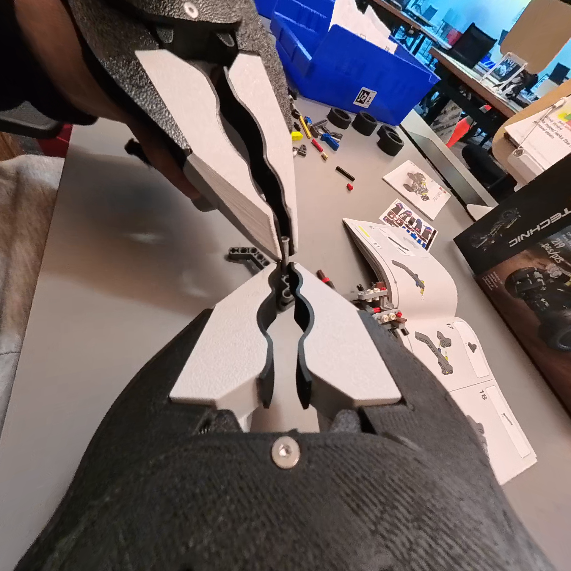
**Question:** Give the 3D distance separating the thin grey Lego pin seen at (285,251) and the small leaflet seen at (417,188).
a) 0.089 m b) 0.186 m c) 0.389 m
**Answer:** c) 0.389 m

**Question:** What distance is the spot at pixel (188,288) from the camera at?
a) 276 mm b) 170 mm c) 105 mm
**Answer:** b) 170 mm

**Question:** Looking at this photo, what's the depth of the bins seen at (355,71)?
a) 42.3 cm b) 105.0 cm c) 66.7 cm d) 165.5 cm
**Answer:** a) 42.3 cm

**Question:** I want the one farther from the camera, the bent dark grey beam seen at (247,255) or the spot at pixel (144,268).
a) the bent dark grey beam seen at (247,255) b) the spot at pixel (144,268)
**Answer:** a) the bent dark grey beam seen at (247,255)

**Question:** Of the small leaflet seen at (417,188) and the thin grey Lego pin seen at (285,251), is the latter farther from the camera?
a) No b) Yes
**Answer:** a) No

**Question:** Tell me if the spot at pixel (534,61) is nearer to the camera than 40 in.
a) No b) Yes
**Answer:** a) No

